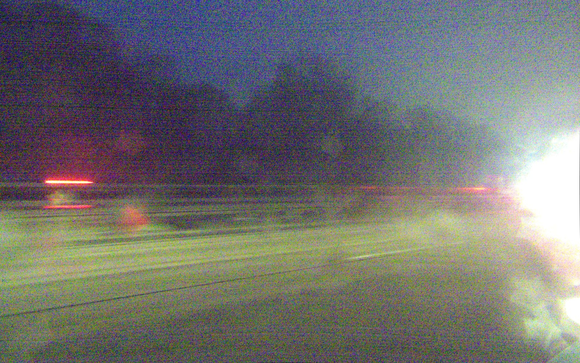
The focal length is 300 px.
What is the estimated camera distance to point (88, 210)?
26.5ft

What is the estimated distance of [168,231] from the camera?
333 inches

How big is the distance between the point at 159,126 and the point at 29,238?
53.8 meters

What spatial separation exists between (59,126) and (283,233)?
4028 centimetres

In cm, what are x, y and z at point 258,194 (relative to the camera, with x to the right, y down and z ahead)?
(-123, 38, 1092)

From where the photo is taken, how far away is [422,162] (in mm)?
43769

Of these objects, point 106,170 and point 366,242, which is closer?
point 366,242

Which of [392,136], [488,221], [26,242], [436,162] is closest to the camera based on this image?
[26,242]

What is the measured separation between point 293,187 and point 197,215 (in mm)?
5118

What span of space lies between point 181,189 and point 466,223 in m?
10.6

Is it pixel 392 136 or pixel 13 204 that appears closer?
pixel 13 204

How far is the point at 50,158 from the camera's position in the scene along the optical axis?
37126 mm

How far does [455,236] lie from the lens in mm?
8260

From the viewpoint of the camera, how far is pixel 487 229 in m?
9.47

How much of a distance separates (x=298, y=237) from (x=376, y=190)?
33.2 feet

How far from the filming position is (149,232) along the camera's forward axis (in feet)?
26.9

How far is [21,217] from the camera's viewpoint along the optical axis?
7403 millimetres

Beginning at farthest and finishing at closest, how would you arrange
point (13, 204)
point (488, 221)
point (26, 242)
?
point (488, 221) > point (13, 204) > point (26, 242)

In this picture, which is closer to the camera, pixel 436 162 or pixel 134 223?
pixel 134 223

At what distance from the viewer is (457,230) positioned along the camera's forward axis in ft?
31.6

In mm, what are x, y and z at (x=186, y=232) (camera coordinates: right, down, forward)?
(-3080, 1370, 8700)

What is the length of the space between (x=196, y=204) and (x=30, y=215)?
4.06 meters

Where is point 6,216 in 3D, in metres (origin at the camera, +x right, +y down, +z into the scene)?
(-6.91, 0.76, 7.20)
